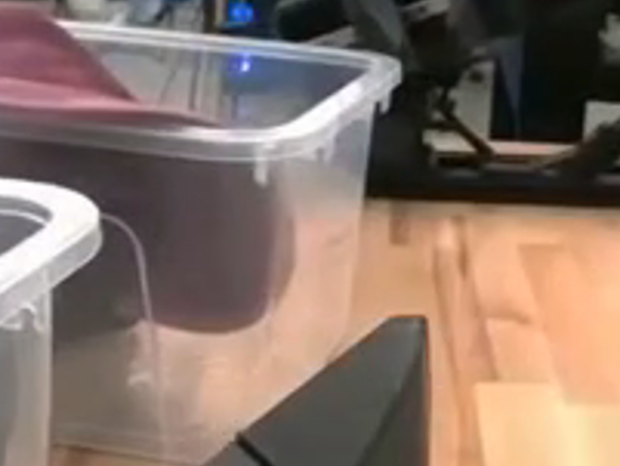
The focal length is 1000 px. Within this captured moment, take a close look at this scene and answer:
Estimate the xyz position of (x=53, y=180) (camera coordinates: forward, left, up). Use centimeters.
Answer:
(45.5, 10.6, 2.3)

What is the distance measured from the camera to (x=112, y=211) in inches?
17.88

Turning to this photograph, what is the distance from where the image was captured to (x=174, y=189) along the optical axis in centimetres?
44.4

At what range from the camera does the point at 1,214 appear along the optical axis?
14.91 inches

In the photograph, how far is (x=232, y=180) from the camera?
0.437 meters

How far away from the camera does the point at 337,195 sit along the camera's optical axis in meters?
0.525

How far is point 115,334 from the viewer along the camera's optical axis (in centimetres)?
47.5

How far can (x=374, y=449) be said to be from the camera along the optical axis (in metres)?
0.075

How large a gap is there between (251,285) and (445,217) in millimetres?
337

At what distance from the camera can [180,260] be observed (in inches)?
17.97

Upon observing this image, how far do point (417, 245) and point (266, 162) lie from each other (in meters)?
0.299

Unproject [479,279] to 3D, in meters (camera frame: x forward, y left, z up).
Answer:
(0.660, -0.114, -0.031)

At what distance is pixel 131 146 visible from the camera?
0.435 metres

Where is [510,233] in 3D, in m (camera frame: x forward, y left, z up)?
(0.734, -0.151, 0.000)
